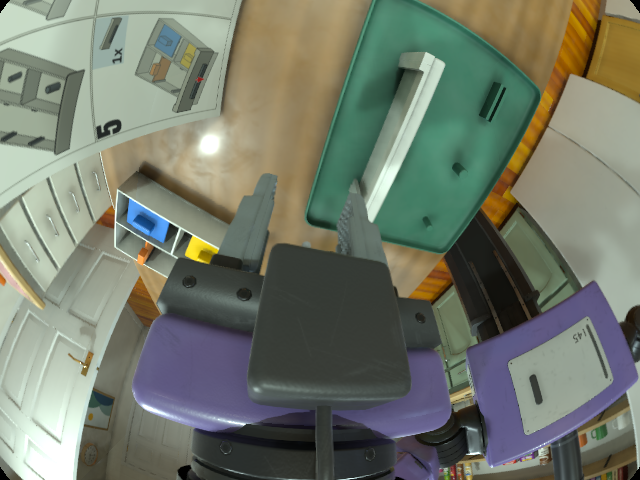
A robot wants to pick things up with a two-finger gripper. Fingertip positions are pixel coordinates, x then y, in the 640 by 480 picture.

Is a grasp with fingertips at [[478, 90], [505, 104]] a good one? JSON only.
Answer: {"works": true}

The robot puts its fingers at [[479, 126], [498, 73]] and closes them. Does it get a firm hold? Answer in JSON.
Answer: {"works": true}

